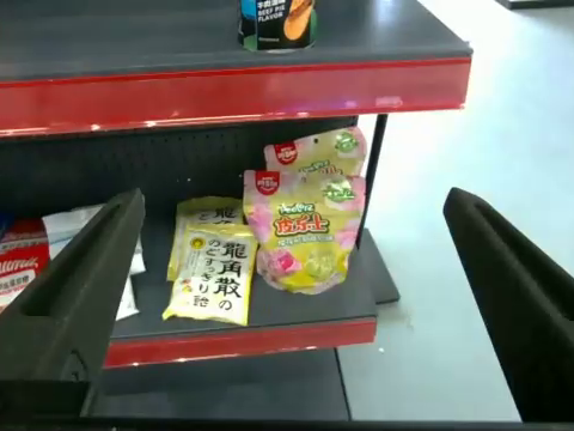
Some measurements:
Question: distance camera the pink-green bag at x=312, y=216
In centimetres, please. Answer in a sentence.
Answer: From the lens, the pink-green bag at x=312, y=216 is about 56.1 centimetres away.

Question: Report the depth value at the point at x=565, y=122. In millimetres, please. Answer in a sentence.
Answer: The point at x=565, y=122 sits 1926 millimetres from the camera.

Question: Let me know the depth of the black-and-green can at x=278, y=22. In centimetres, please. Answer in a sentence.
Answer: The black-and-green can at x=278, y=22 has a depth from the camera of 28.8 centimetres.

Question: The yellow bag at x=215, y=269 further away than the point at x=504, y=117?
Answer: no

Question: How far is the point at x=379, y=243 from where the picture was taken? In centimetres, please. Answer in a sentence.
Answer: From the lens, the point at x=379, y=243 is about 135.6 centimetres away.

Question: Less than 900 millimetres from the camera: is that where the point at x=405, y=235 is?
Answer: no

